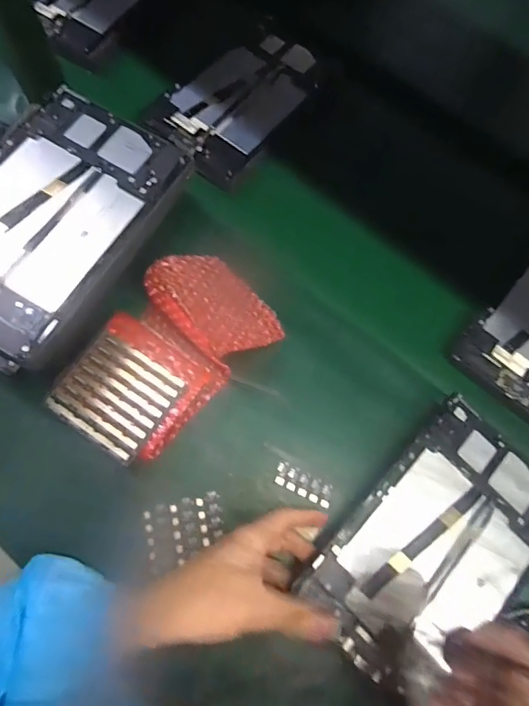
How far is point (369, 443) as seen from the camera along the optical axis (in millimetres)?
631

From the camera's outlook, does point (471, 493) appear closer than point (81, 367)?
Yes

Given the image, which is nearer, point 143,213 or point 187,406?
point 143,213

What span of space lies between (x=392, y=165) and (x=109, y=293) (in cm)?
41.9

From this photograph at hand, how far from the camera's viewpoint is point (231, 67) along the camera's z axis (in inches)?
24.80

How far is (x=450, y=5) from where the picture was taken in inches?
32.13

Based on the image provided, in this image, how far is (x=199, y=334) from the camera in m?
0.454

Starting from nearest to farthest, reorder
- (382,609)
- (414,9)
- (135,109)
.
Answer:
(382,609)
(135,109)
(414,9)

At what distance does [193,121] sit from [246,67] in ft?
0.368

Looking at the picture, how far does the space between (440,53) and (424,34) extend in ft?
0.156

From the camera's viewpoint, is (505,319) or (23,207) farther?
(505,319)

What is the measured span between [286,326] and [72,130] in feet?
1.190

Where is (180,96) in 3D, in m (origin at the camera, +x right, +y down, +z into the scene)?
(-0.107, -0.328, 0.606)

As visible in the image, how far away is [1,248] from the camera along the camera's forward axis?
0.427m

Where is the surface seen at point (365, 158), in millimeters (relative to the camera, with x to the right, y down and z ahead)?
(140, -269, 648)

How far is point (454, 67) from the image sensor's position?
89.6 cm

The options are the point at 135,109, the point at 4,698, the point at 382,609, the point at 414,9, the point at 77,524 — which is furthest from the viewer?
the point at 414,9

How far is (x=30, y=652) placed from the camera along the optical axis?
1.154 ft

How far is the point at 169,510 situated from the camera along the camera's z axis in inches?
18.57

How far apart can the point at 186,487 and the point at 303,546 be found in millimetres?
137

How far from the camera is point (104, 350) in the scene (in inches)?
19.75

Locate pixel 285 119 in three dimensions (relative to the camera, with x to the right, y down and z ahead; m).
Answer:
(0.027, -0.299, 0.602)

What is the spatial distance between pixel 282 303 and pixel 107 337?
27.0 cm
